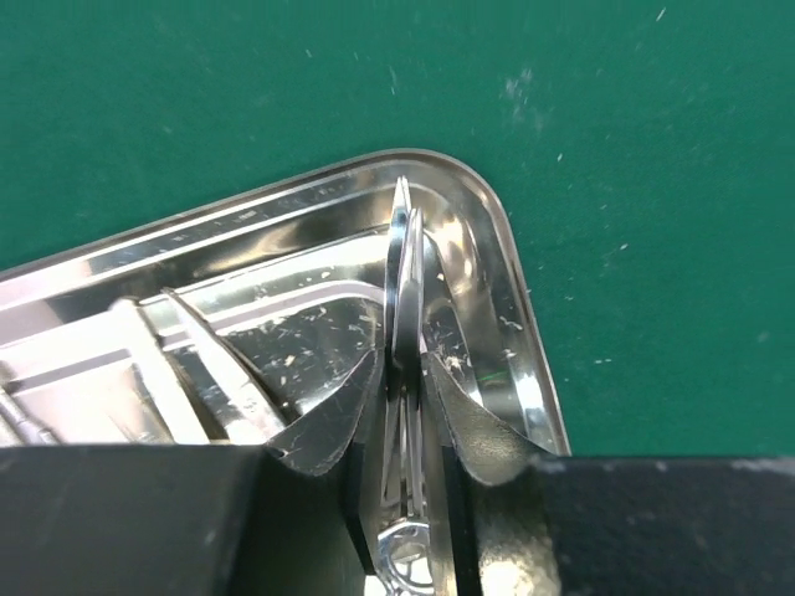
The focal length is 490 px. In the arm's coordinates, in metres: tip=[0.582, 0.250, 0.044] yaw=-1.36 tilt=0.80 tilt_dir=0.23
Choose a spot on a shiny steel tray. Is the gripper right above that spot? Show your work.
Shiny steel tray: at (280, 261)
Spot straight below the gripper: (403, 361)
Error right in the image ~ -0.041 m
Error up in the image ~ 0.032 m
Image right, in the arm's axes = (cos(yaw), sin(yaw)) = (cos(-1.36), sin(-1.36)) = (0.209, -0.978)
Image up, in the arm's axes = (-sin(yaw), cos(yaw)) = (0.978, 0.209)
Move = error right * image right + error up * image up = -0.041 * (0.209, -0.978) + 0.032 * (0.978, 0.209) = (0.023, 0.047) m
New position = tip + move = (0.582, 0.250) + (0.023, 0.047) = (0.605, 0.297) m
Distance to move = sqrt(0.023**2 + 0.047**2) = 0.052 m
Lined up (within 0.02 m)? 0.052 >= 0.02, so no
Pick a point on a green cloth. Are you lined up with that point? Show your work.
Green cloth: at (625, 124)
Spot straight below the gripper: (403, 361)
Error right in the image ~ 0.072 m
Error up in the image ~ 0.076 m
Image right, in the arm's axes = (cos(yaw), sin(yaw)) = (cos(-1.36), sin(-1.36)) = (0.209, -0.978)
Image up, in the arm's axes = (-sin(yaw), cos(yaw)) = (0.978, 0.209)
Move = error right * image right + error up * image up = 0.072 * (0.209, -0.978) + 0.076 * (0.978, 0.209) = (0.089, -0.055) m
New position = tip + move = (0.582, 0.250) + (0.089, -0.055) = (0.671, 0.195) m
Distance to move = sqrt(0.089**2 + (-0.055)**2) = 0.105 m
Lined up (within 0.02 m)? 0.105 >= 0.02, so no
